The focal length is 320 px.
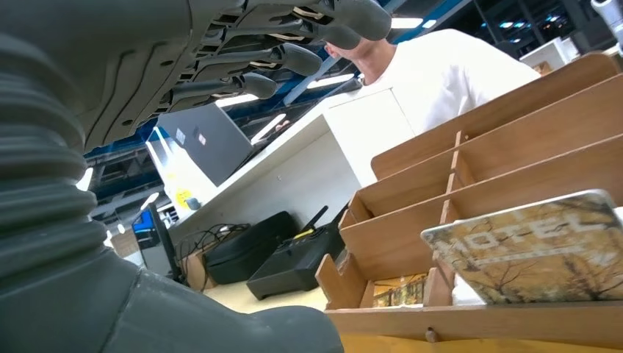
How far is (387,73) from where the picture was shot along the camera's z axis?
0.862 m
